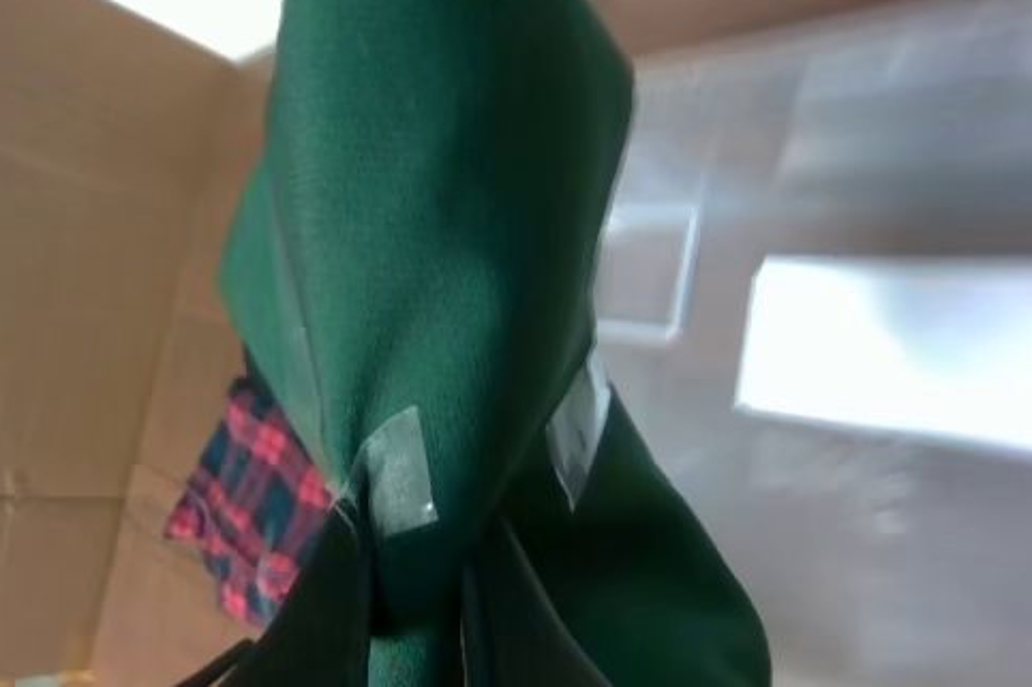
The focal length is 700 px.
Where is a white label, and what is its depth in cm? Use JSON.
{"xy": [919, 354], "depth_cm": 28.3}
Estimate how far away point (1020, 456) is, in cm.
25.4
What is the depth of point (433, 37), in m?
0.10
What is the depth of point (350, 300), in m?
0.10
